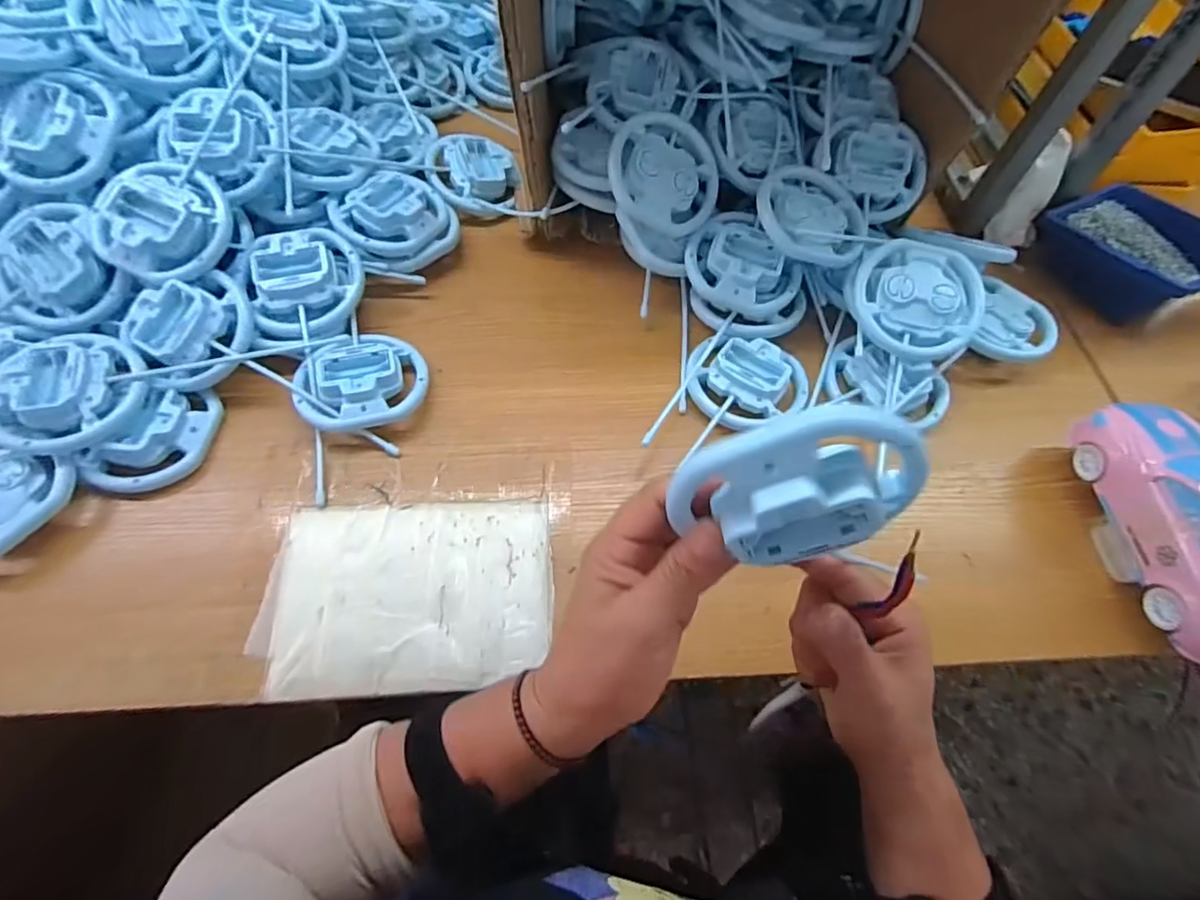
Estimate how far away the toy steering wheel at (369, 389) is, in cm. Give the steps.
Opposite edges: (291, 383), (429, 383)
Physical size ≈ 11.4 cm
Size in the image = 429 − 291 = 138 px
Focal length ≈ 590 px
Depth = focal length × physical size ÷ size in the image = 590 × 11.4 ÷ 138 = 48.7 cm
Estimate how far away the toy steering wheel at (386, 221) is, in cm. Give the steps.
Opposite edges: (356, 187), (435, 263)
Physical size ≈ 10.4 cm
Size in the image = √((435 − 356)² + (263 − 187)²) = 110 px
Depth = focal length × physical size ÷ size in the image = 590 × 10.4 ÷ 110 = 55.8 cm
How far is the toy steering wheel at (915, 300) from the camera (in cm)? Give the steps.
Opposite edges: (845, 300), (985, 300)
Physical size ≈ 11.6 cm
Size in the image = 985 − 845 = 140 px
Depth = focal length × physical size ÷ size in the image = 590 × 11.6 ÷ 140 = 48.9 cm
